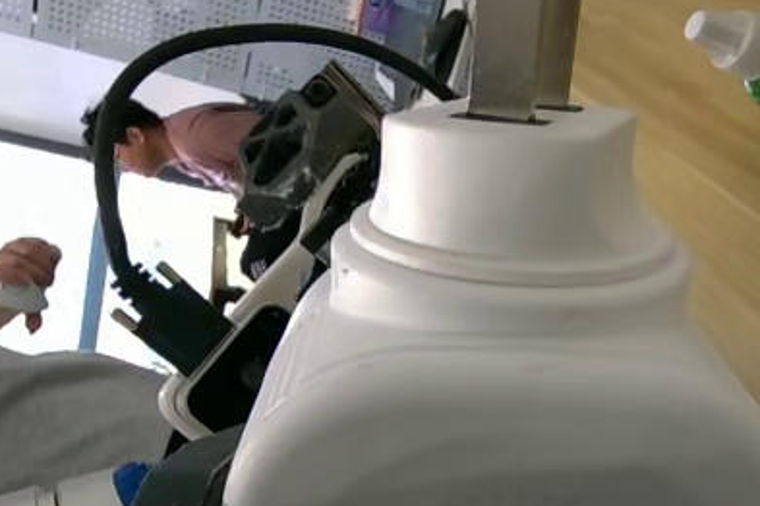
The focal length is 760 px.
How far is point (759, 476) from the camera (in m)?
0.068
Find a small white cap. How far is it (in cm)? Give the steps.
Location: (743, 41)
Opposite edges: (734, 12), (734, 70)
Span in pixels = 70 - 12 = 58 px
Actual span ≈ 2.5 cm
Depth = focal length · actual span / span in pixels = 760 · 2.5 / 58 = 32.8 cm
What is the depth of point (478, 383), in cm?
6.5
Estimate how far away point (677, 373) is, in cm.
6.7
